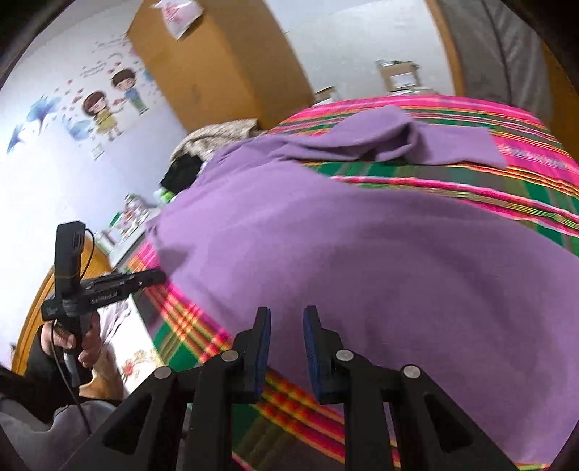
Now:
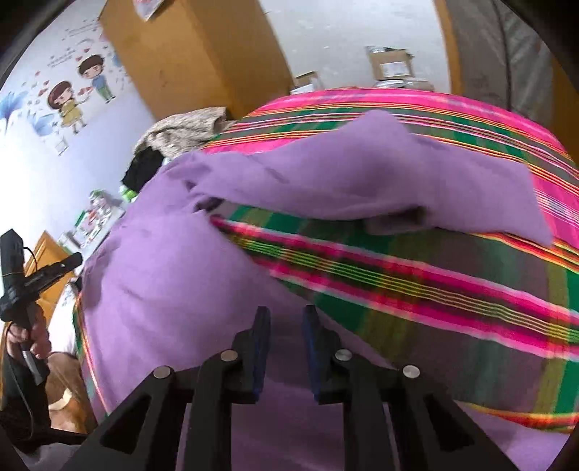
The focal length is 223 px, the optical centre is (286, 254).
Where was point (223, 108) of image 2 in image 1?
[254, 119]
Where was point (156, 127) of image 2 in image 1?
[193, 136]
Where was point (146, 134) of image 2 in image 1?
[184, 142]
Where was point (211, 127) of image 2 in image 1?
[246, 135]
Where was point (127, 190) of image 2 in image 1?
[165, 192]
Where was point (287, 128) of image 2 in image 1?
[319, 127]
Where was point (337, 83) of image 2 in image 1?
[353, 96]
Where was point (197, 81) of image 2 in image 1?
[229, 96]
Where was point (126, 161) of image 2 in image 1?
[160, 169]
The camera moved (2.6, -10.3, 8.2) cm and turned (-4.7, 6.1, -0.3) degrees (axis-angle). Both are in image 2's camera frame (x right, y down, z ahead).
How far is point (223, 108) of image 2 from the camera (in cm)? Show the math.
In image 1: (254, 119)
Lens distortion: too large to triangulate
Estimated depth ≈ 84.7 cm
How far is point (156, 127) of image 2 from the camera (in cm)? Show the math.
In image 1: (193, 136)
Lens distortion: too large to triangulate
Estimated depth ≈ 73.0 cm
